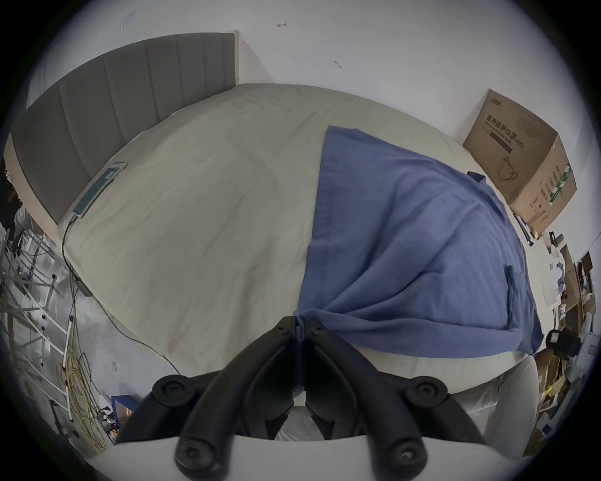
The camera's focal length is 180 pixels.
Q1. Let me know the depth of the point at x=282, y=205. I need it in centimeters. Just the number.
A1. 20.7

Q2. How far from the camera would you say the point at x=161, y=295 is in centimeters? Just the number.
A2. 13.1

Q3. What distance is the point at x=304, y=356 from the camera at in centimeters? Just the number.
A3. 8.3

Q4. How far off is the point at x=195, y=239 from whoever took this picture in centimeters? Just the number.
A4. 16.9

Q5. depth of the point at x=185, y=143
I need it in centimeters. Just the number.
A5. 28.8

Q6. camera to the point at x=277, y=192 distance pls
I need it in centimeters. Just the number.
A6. 21.9

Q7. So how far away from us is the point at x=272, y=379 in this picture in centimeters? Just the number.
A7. 6.2

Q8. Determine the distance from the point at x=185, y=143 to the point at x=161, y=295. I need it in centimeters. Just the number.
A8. 32.4

